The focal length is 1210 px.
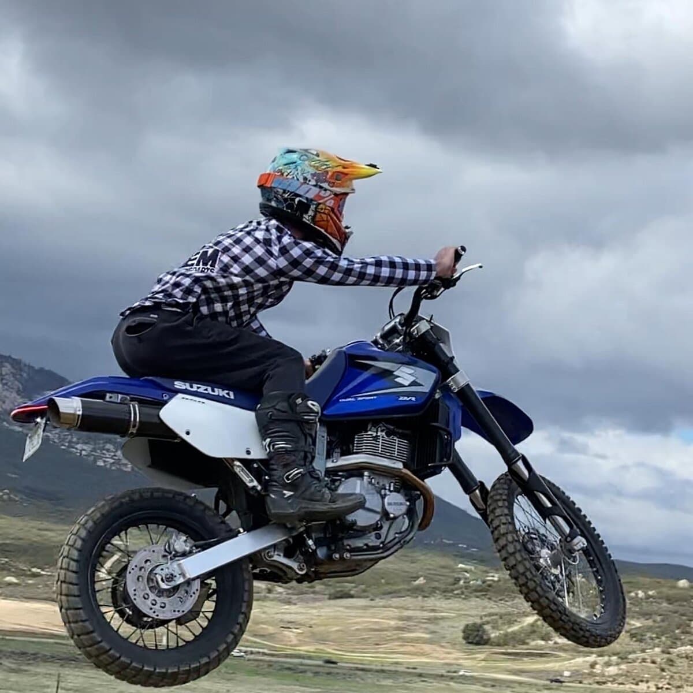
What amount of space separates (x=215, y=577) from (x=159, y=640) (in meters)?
0.48

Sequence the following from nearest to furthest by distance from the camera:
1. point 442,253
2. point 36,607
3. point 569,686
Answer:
point 442,253 < point 569,686 < point 36,607

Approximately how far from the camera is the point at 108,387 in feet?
23.6

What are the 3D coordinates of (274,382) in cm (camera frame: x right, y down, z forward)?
(-44, 22, 739)

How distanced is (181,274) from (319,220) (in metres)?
0.98

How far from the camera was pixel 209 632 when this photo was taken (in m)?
7.19

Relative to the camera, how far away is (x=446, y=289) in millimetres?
8305

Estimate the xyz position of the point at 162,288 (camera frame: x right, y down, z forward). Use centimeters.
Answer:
(-115, -36, 757)

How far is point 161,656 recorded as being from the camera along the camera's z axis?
6977 mm

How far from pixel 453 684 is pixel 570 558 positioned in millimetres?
26355

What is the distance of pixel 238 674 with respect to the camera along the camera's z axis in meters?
32.4

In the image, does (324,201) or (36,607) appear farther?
(36,607)

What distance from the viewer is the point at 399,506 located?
7707 mm

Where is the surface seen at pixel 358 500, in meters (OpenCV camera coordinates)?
(0.07, 0.95, 7.45)

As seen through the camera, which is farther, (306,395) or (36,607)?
(36,607)

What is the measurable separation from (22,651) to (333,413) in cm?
3377

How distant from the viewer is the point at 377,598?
75.9m

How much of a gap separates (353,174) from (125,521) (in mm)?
2709

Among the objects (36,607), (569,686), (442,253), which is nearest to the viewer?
(442,253)

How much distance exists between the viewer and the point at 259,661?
38.7 meters

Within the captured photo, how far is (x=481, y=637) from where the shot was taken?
52031 mm

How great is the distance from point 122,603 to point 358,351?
2299 millimetres

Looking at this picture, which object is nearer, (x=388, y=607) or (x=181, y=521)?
(x=181, y=521)
